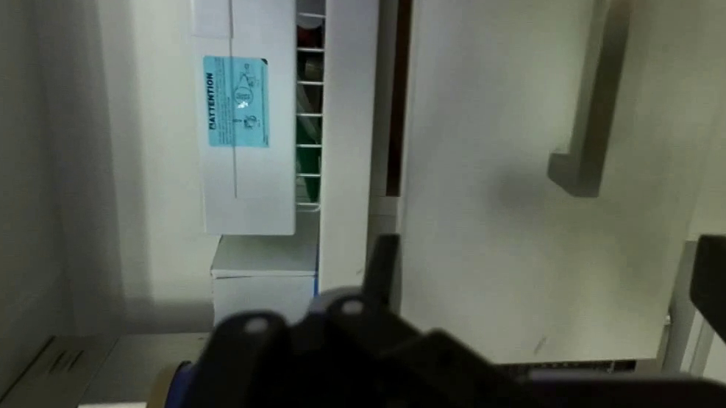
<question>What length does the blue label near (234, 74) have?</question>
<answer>9.1 cm</answer>
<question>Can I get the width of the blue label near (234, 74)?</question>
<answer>6.1 cm</answer>
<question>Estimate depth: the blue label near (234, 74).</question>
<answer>55.0 cm</answer>
